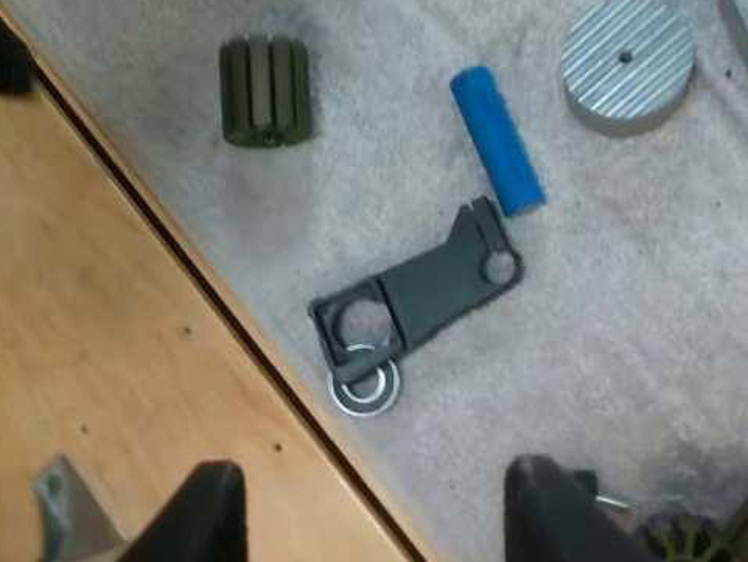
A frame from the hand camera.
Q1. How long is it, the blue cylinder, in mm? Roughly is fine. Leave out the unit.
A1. 66

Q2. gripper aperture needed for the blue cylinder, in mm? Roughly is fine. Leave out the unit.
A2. 17

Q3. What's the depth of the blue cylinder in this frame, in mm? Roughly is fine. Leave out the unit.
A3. 399

